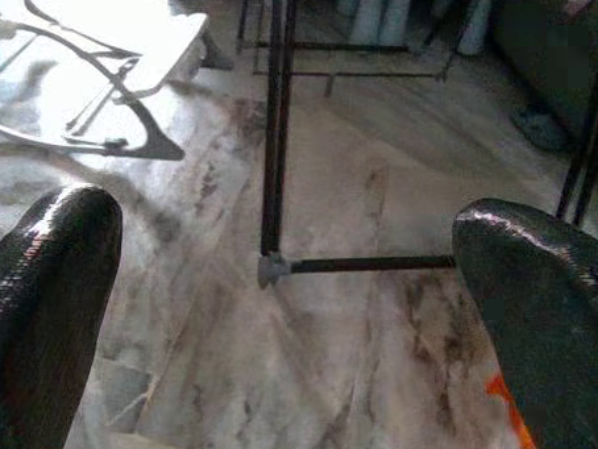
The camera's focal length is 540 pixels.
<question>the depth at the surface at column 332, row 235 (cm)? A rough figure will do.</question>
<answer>109 cm.</answer>
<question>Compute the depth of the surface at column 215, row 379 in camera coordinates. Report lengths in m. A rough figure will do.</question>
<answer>0.85 m.</answer>
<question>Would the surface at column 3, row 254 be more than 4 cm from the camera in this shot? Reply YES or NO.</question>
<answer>YES.</answer>
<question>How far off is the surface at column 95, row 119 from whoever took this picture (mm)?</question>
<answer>1199 mm.</answer>
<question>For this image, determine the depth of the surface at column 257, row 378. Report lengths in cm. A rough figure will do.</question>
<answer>87 cm.</answer>
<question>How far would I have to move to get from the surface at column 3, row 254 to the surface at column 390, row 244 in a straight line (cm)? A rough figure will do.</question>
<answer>106 cm.</answer>
